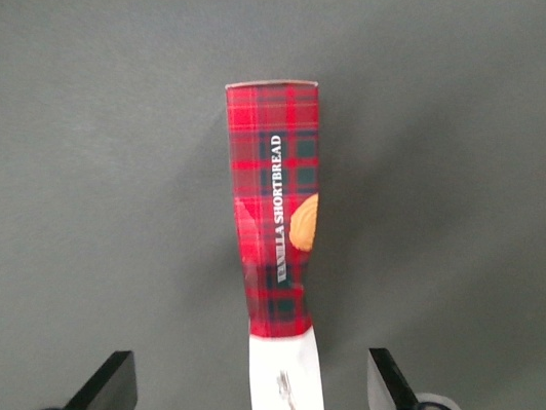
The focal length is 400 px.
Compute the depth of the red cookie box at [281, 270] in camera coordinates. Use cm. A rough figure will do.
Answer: 20 cm
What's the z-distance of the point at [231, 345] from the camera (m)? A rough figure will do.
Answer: 0.31 m
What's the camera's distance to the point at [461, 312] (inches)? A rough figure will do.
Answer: 12 in
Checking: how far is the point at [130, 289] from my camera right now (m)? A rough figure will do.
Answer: 0.29 m
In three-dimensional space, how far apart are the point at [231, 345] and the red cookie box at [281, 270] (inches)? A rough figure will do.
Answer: 5 in
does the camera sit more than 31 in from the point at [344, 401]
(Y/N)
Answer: N
